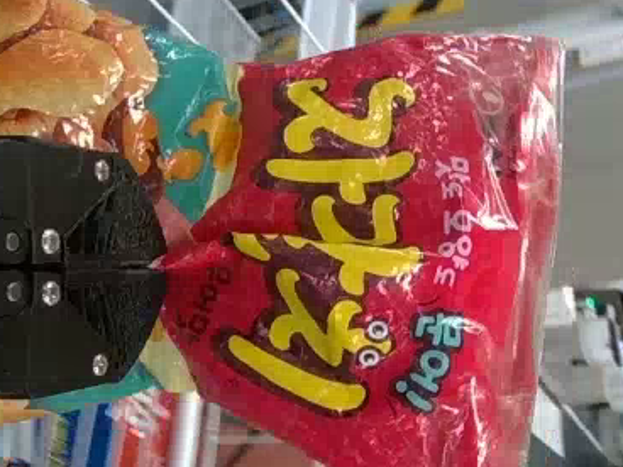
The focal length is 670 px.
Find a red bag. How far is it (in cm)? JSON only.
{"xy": [354, 305], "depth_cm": 18.3}
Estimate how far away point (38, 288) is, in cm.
13.2
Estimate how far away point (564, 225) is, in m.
1.882
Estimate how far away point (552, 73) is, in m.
0.224
